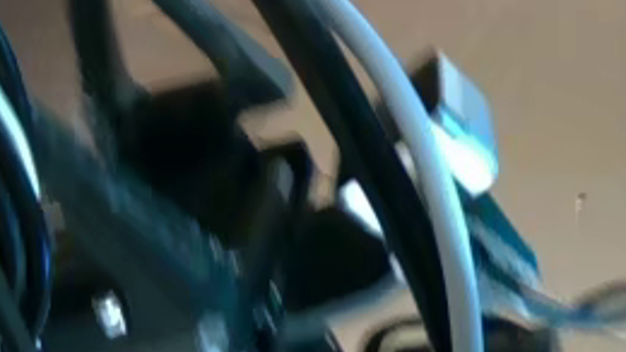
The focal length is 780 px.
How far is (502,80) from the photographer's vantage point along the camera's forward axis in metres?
0.881

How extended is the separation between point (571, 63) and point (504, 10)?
0.327 feet

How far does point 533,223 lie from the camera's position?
862mm

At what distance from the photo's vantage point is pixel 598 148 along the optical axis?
33.44 inches

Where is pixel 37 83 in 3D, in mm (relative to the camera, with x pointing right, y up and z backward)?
(-166, 57, -526)

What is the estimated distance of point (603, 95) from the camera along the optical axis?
85.1 cm

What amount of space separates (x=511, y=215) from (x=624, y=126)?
0.164 meters

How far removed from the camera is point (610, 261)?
84.0 centimetres

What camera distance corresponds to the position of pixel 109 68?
263mm

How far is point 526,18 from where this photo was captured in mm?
879

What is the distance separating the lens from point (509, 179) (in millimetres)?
872

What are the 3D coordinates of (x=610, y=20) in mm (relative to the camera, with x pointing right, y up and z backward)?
(340, 179, -853)

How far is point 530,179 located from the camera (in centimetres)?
86.6

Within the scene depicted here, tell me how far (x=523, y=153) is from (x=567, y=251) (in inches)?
4.84

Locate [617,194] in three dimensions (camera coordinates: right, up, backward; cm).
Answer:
(34.4, -2.0, -84.1)
